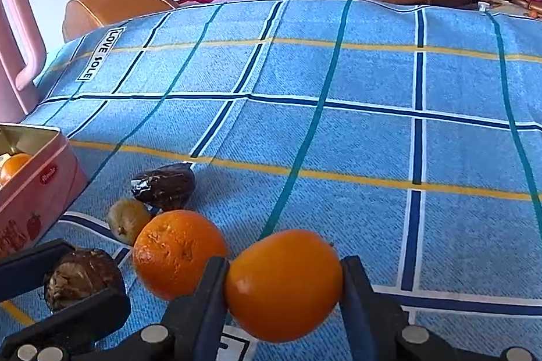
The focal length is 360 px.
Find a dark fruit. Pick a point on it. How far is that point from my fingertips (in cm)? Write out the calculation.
Where the fingertips would meet: at (283, 271), depth: about 12.9 cm
Dark fruit: at (168, 186), depth: about 20.3 cm
Forward = object depth - fingertip depth = 20.3 - 12.9 = 7.4 cm
Right of the fingertips: about -6.7 cm
Down from the fingertips: about -2.9 cm
Total distance = sqrt(forward^2 + right^2 + down^2) = sqrt(7.4^2 + (-6.7)^2 + (-2.9)^2) = 10.4 cm
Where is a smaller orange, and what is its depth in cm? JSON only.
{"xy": [7, 168], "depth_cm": 23.4}
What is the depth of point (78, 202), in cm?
23.2
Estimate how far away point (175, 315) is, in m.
0.086
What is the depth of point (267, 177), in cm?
22.9
